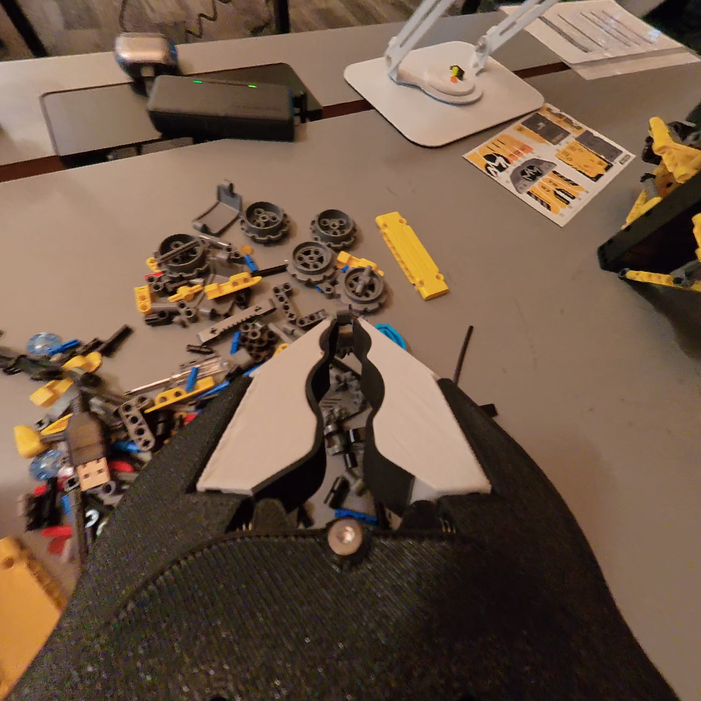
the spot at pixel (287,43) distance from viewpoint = 0.373 m
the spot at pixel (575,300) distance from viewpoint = 0.255 m
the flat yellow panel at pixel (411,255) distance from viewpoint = 0.245 m
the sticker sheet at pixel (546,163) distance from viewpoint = 0.331 m
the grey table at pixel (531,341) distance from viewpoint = 0.233 m
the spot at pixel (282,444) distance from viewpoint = 0.073 m
